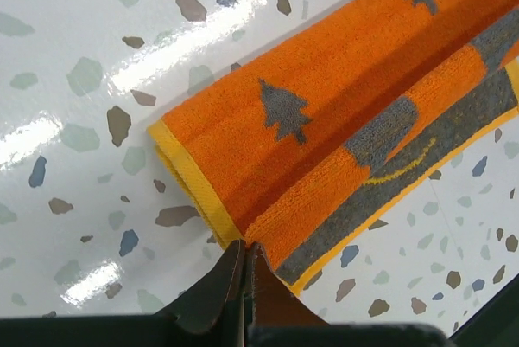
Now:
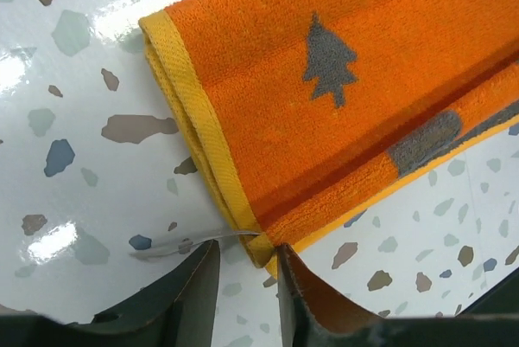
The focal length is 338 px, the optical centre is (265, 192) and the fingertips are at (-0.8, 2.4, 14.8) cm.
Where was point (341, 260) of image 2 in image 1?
[343, 294]
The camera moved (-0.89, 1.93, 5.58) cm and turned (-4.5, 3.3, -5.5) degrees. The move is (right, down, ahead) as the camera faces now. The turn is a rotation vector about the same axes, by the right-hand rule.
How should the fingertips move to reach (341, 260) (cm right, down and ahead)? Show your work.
In image 1: (343, 294)
Lens distortion: small
With the camera's turn undone = (343, 294) rotated by (4.5, -3.3, 5.5) degrees = (313, 271)
Parallax in x = 313 − 341 = -28 px
Pixels from centre = 313 − 265 = 48 px
Depth = (focal length × move right − pixels from centre × move ahead) ÷ parallax = (338 × (-0.89) − 48 × 5.58) ÷ (-28) = (-300.82 − 267.84) ÷ (-28) = -568.66 ÷ (-28) = 20.3 cm
Right of the camera = (x − centre x) × depth ÷ focal length = (341 − 265) × 20.3 ÷ 338 = 4.6 cm
Down from the camera = (y − centre y) × depth ÷ focal length = (260 − 192) × 20.3 ÷ 338 = 4.1 cm
Offset = (right, down, depth) − fingertips = (4.6, 4.1, 20.3) − (-0.8, 2.4, 14.8) = (5.4, 1.7, 5.5) cm
If I closed now, would that point be between the fingertips? no
